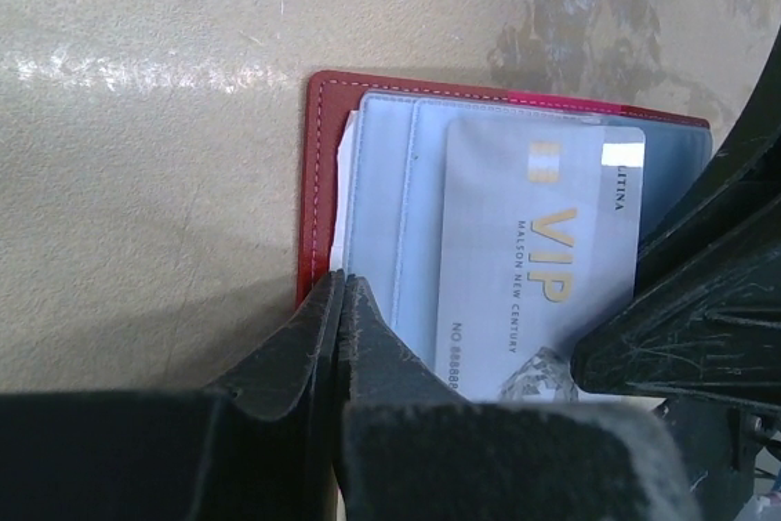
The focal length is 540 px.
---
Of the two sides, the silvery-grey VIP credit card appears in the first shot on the right.
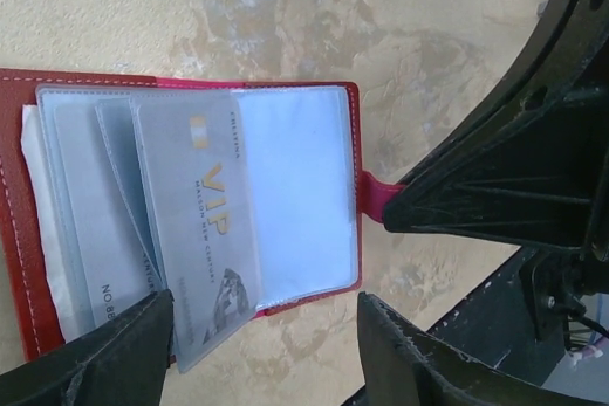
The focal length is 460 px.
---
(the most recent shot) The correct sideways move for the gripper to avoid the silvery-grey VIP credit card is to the right.
